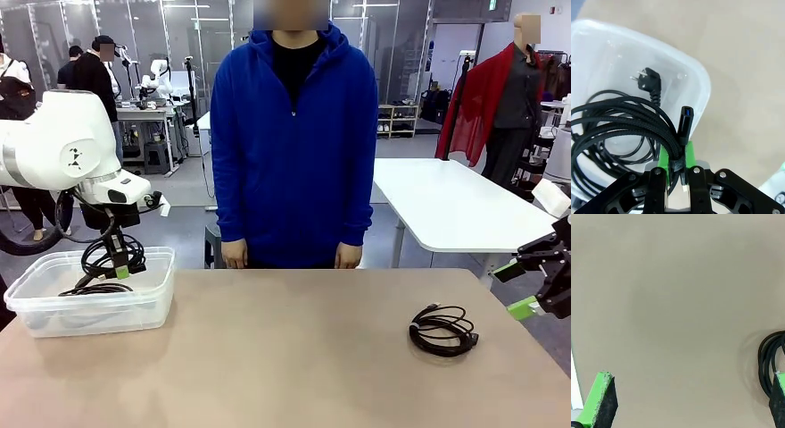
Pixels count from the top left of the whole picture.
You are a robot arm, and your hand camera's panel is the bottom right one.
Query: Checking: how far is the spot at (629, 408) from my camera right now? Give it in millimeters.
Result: 370
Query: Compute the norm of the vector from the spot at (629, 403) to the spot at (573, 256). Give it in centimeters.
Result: 25.8
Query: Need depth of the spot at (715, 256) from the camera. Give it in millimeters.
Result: 442
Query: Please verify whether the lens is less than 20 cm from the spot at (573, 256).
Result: no
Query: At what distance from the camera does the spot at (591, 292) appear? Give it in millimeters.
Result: 422
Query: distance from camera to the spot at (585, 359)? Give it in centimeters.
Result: 39.1
